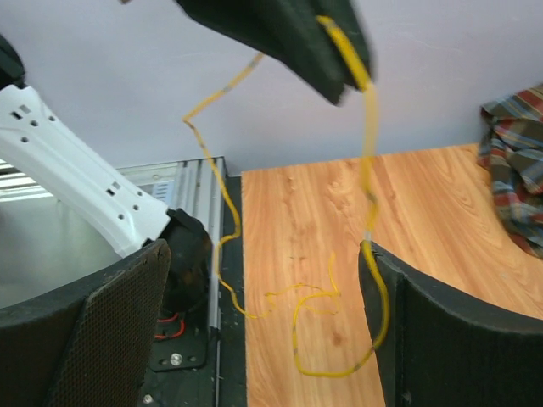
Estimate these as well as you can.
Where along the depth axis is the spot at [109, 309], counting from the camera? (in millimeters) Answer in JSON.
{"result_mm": 96}
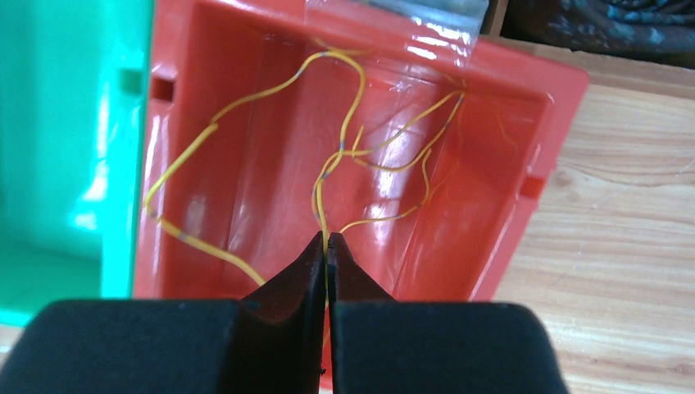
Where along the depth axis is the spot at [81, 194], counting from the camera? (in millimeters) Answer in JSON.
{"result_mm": 190}
